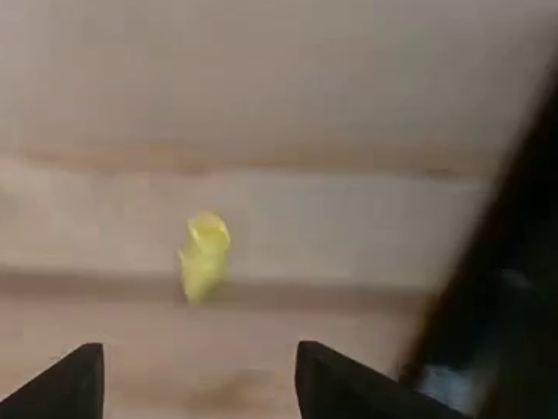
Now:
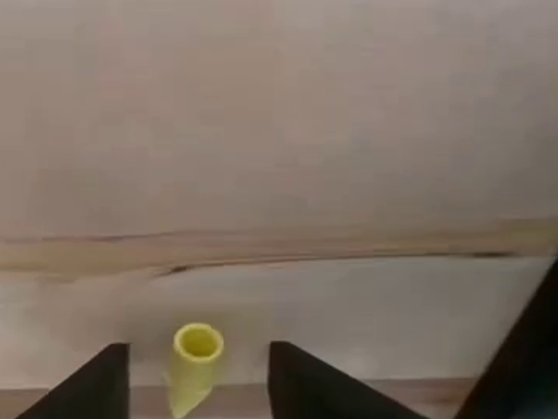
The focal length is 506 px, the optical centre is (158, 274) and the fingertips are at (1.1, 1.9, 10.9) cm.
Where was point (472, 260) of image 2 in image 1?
[427, 178]
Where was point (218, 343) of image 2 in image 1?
[224, 234]
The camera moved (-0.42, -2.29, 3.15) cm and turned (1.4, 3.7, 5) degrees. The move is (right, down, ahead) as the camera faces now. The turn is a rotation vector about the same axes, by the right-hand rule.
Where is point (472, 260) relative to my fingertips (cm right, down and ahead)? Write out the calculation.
Match in image 1: (427, 178)
Lens distortion: small
With the camera's turn undone = (427, 178) rotated by (-1.4, -3.7, -5) degrees = (377, 173)
Parallax in x = 377 - 472 = -95 px
Pixels from centre = 377 - 158 = 219 px
Depth = (focal length · move right - pixels from centre · move ahead) / parallax = (506 · (-0.42) - 219 · 3.15) / (-95) = (-212.52 - 689.85) / (-95) = -902.37 / (-95) = 9.5 cm
Right of the camera = (x - centre x) · depth / focal length = (472 - 158) · 9.5 / 506 = 5.9 cm
Down from the camera = (y - centre y) · depth / focal length = (260 - 274) · 9.5 / 506 = -0.3 cm
Offset = (right, down, depth) - fingertips = (5.9, -0.3, 9.5) - (1.1, 1.9, 10.9) = (4.8, -2.2, -1.4) cm
Would closing now pinch that exact spot? no
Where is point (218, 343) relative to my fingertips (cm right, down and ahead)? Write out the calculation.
Match in image 1: (224, 234)
Lens distortion: small
With the camera's turn undone = (224, 234) rotated by (-1.4, -3.7, -5) degrees = (188, 242)
Parallax in y = 242 - 343 = -101 px
Pixels from centre = 242 - 274 = -32 px
Depth = (focal length · move down - pixels from centre · move ahead) / parallax = (506 · (-2.29) - (-32) · 3.15) / (-101) = (-1158.74 - (-100.8)) / (-101) = -1057.94 / (-101) = 10.5 cm
Right of the camera = (x - centre x) · depth / focal length = (218 - 158) · 10.5 / 506 = 1.2 cm
Down from the camera = (y - centre y) · depth / focal length = (343 - 274) · 10.5 / 506 = 1.4 cm
Offset = (right, down, depth) - fingertips = (1.2, 1.4, 10.5) - (1.1, 1.9, 10.9) = (0.1, -0.5, -0.4) cm
Would closing now pinch that exact spot? yes
